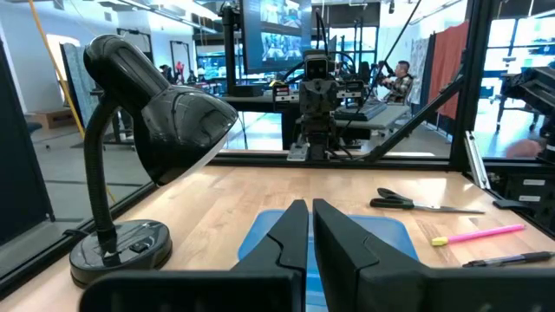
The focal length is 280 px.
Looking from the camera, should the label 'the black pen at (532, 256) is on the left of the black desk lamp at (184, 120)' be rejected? yes
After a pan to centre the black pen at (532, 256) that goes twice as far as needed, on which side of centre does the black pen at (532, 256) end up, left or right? left
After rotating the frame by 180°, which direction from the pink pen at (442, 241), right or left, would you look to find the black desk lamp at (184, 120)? right
